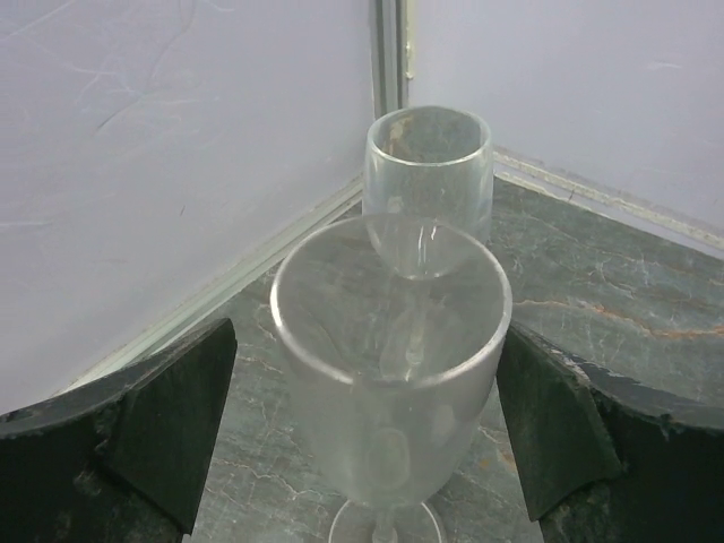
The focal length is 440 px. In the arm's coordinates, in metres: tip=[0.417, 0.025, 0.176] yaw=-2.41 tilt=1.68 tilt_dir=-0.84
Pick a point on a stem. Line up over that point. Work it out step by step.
Stem: pixel (382, 520)
Spot straight below the gripper: (374, 498)
Error right in the picture ≈ 0.004 m
Error up in the picture ≈ -0.013 m
Picture right, in the arm's axes = (cos(yaw), sin(yaw)) = (cos(-2.41), sin(-2.41)) = (-0.744, -0.668)
Picture up, in the arm's axes = (-sin(yaw), cos(yaw)) = (0.668, -0.744)
Move = error right · picture right + error up · picture up = 0.004 · (-0.744, -0.668) + (-0.013) · (0.668, -0.744) = (-0.012, 0.007) m
Goal = tip + move = (0.417, 0.025) + (-0.012, 0.007) = (0.405, 0.032) m
Length of the move = √((-0.012)² + 0.007²) = 0.014 m
Lined up to begin with (within 0.02 m)? 0.014 < 0.02, so yes
